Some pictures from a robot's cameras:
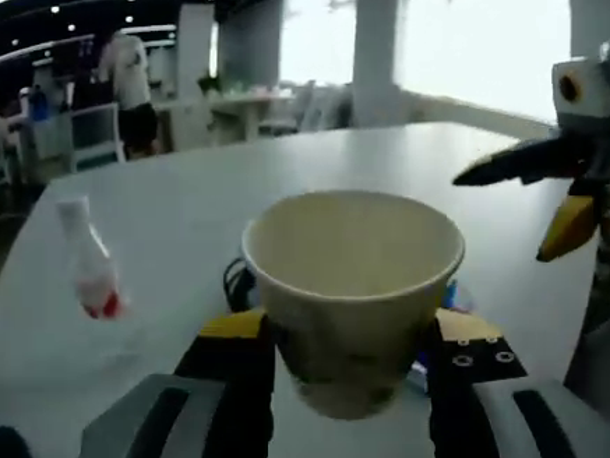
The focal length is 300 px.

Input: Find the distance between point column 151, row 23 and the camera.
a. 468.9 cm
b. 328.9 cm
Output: a. 468.9 cm
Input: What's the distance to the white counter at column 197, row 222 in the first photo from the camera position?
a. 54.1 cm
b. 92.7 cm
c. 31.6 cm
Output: a. 54.1 cm
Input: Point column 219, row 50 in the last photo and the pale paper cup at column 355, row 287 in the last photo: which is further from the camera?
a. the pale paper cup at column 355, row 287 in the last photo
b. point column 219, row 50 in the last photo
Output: b. point column 219, row 50 in the last photo
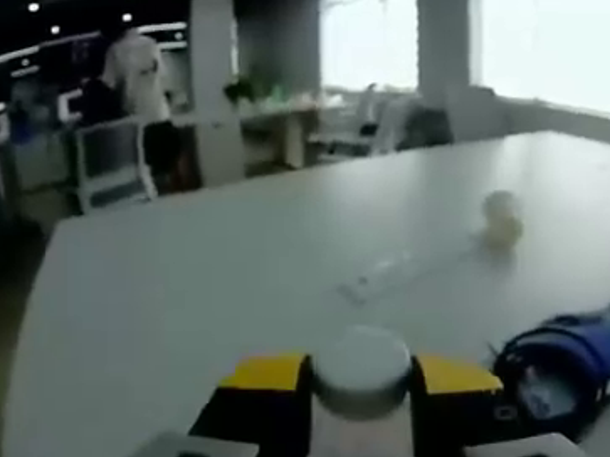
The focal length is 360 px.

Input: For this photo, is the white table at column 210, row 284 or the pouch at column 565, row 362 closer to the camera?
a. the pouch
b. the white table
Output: a. the pouch
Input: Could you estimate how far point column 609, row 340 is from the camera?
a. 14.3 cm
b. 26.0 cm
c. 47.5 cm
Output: b. 26.0 cm
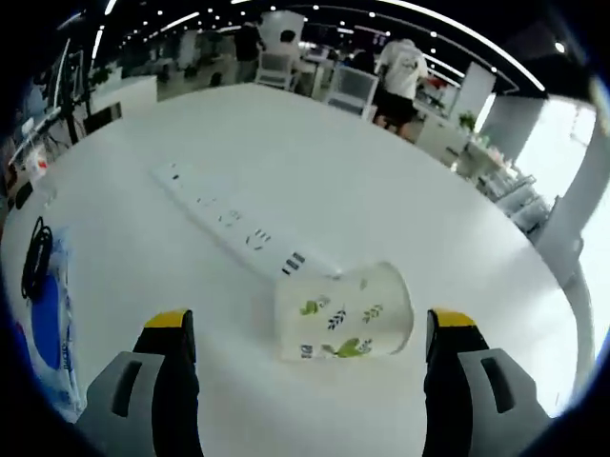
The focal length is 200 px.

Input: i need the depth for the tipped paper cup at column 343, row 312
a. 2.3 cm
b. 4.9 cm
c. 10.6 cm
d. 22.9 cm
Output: c. 10.6 cm
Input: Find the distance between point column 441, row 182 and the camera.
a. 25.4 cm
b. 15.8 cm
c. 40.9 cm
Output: c. 40.9 cm
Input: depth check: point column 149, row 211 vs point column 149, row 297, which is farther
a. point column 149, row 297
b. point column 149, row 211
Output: b. point column 149, row 211
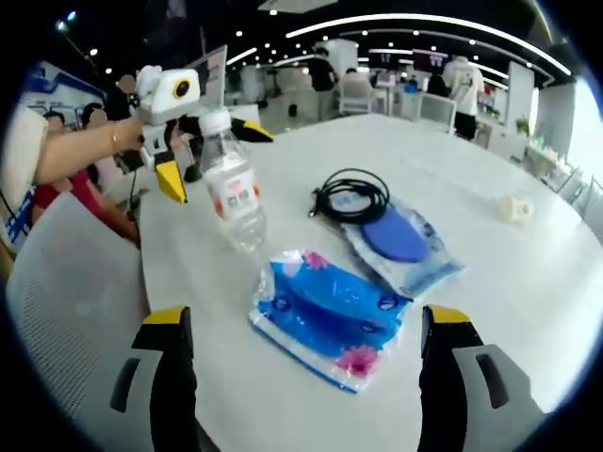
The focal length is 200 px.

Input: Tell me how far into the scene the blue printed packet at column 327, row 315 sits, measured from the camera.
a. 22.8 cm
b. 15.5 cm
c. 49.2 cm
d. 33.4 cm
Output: b. 15.5 cm
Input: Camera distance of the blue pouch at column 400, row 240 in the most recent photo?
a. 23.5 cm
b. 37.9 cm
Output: a. 23.5 cm
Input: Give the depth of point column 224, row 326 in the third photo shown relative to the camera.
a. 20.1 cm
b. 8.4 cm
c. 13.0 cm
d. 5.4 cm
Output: c. 13.0 cm
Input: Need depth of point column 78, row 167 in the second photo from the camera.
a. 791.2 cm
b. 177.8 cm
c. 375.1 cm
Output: b. 177.8 cm
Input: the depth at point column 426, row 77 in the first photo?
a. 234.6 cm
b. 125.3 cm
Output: a. 234.6 cm
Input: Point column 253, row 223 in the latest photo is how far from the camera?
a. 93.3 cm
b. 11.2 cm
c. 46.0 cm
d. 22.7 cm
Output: d. 22.7 cm
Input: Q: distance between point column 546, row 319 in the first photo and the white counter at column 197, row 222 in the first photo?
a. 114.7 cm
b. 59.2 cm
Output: b. 59.2 cm
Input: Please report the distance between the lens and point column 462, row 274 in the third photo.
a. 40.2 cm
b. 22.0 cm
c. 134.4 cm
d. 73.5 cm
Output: b. 22.0 cm
